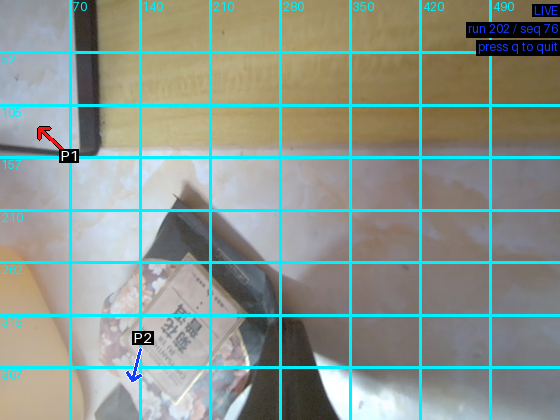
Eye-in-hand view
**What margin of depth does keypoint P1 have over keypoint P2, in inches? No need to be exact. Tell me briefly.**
The depth of keypoint P1 exceeds that of keypoint P2 by 2 in.

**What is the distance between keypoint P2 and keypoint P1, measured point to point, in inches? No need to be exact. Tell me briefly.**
Between keypoint P2 and keypoint P1, the distance is 6 in.

